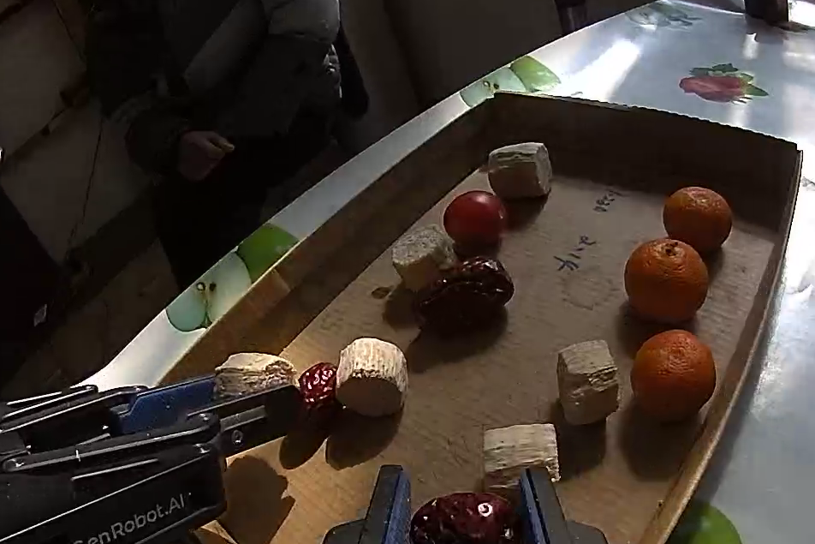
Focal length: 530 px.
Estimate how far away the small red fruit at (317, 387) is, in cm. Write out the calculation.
Physical span ≈ 2.2 cm
Edge pixels: (316, 363), (320, 416)
Span in pixels = √((320 − 316)² + (416 − 363)²) = 53 px
Distance from the camera = focal length × physical span / span in pixels = 530 × 2.2 / 53 = 22.0 cm
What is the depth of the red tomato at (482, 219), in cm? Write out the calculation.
Physical span ≈ 3.1 cm
Edge pixels: (443, 219), (505, 219)
Span in pixels = 505 − 443 = 62 px
Distance from the camera = focal length × physical span / span in pixels = 530 × 3.1 / 62 = 26.5 cm
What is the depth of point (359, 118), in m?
1.787
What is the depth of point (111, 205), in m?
1.646
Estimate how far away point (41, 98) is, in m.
1.258
